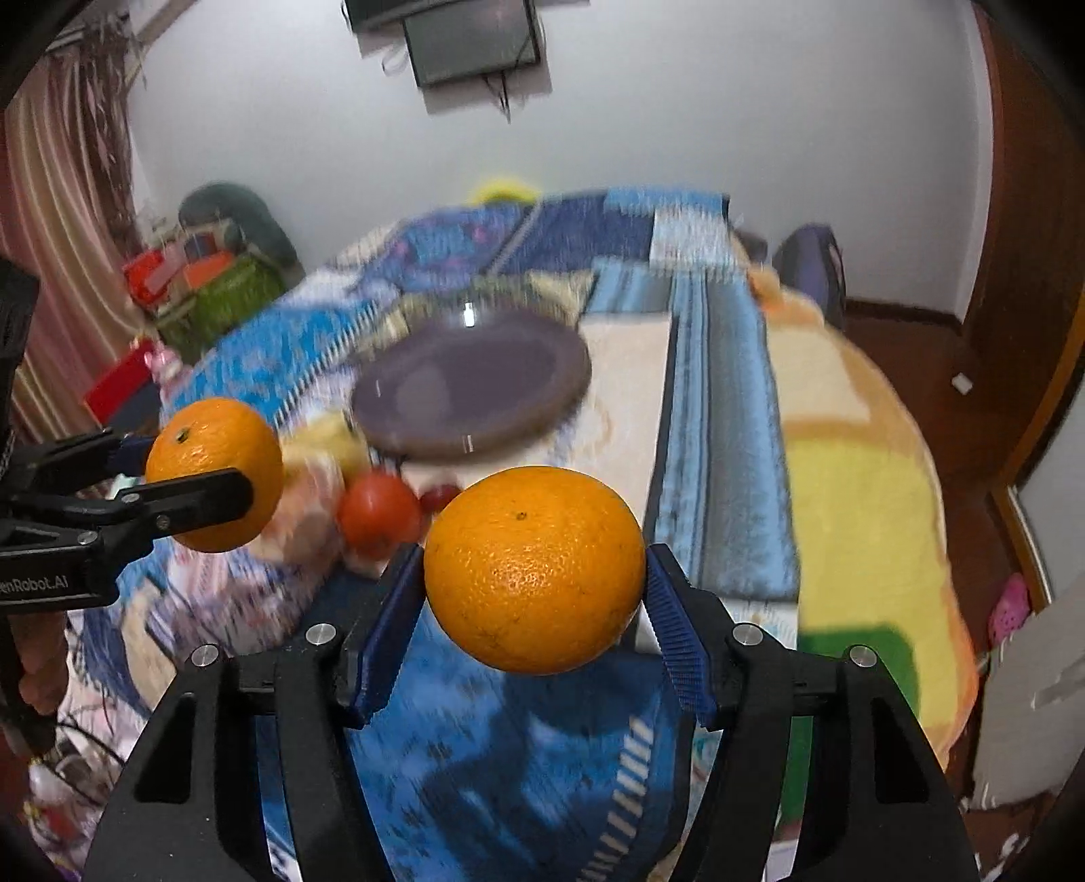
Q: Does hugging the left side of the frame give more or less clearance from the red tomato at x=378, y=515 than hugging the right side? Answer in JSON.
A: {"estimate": "less"}
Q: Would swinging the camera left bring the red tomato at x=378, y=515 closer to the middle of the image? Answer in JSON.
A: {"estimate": "yes"}
